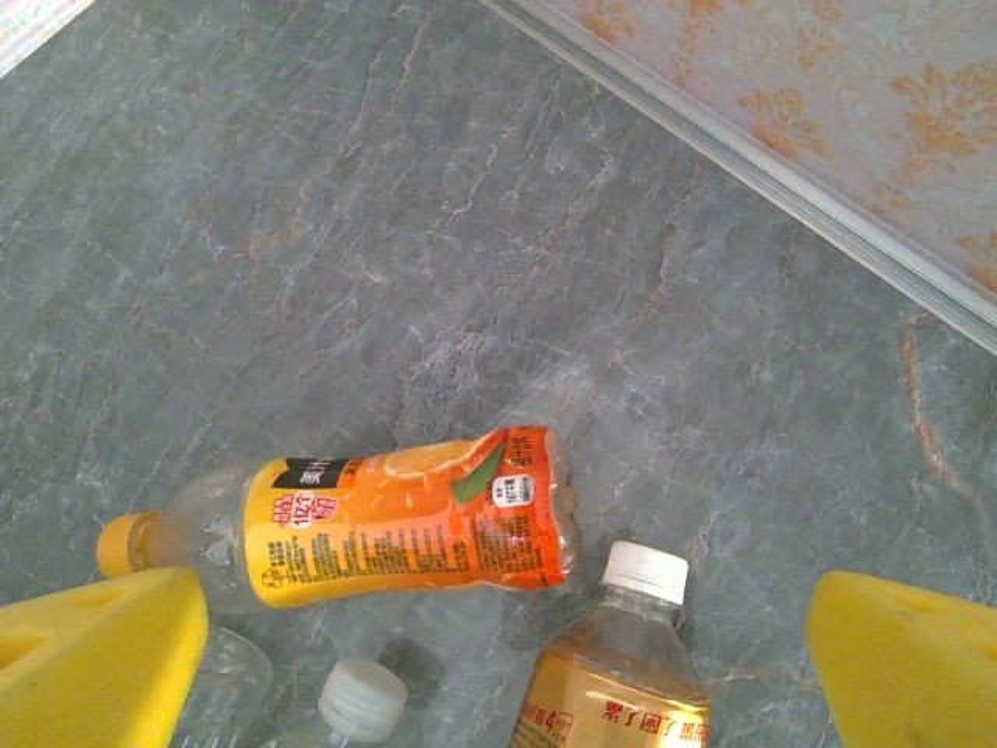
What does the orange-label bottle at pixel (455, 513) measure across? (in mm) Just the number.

53

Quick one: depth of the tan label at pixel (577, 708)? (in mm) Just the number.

195

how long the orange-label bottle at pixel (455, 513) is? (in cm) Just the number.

12.1

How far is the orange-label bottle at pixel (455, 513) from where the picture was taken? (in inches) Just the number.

8.8

